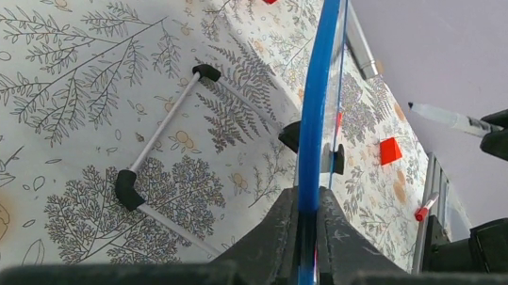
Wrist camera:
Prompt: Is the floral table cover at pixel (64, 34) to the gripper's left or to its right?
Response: Left for the floral table cover at pixel (64, 34).

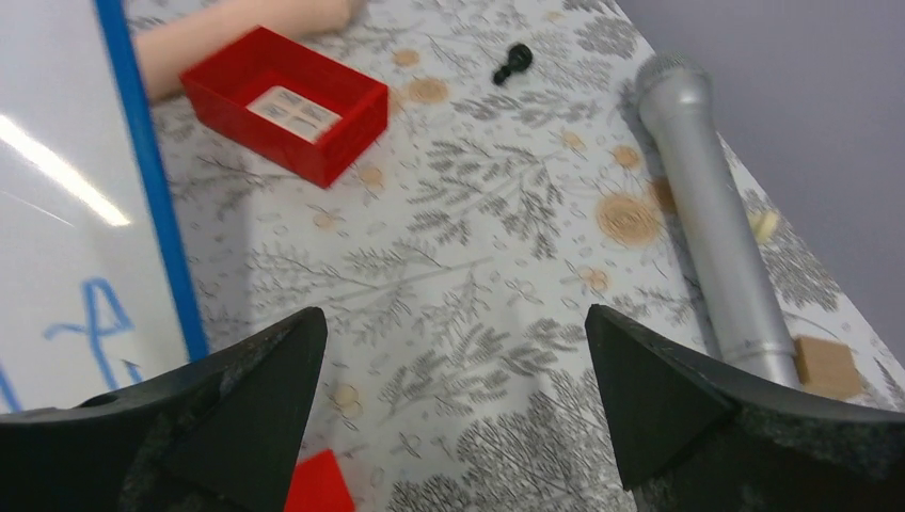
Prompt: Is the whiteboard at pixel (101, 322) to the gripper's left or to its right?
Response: Left for the whiteboard at pixel (101, 322).

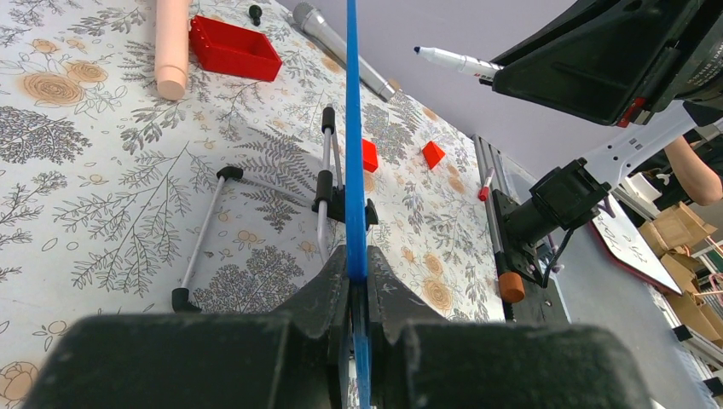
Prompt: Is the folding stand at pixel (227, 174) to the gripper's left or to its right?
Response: Left for the folding stand at pixel (227, 174).

